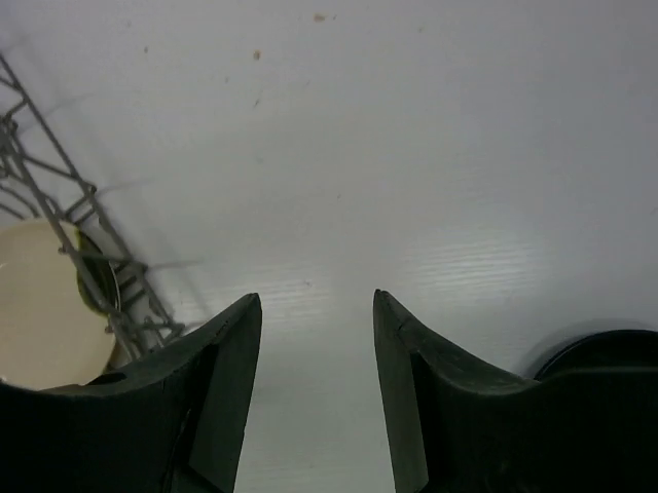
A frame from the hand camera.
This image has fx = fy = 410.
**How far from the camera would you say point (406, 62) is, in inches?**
approx. 12.5 inches

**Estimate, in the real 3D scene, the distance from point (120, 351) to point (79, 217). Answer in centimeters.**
approx. 11.9 centimeters

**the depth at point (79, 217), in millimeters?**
approx. 339 millimeters

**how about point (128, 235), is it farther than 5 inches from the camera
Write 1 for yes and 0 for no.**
1

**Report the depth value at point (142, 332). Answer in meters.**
approx. 0.316 meters

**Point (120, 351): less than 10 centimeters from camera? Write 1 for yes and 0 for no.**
0

